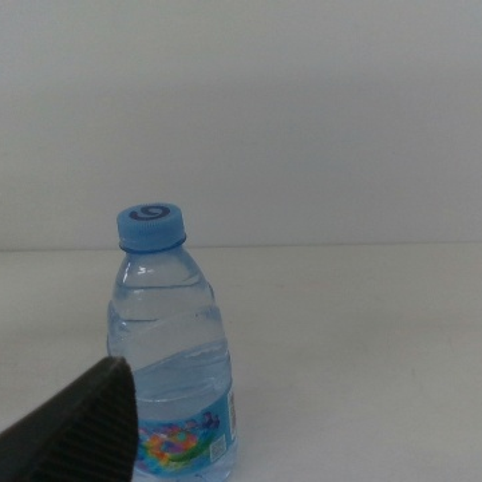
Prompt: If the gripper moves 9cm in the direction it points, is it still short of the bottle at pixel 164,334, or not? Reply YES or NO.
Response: YES.

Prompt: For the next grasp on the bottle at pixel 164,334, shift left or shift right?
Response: left

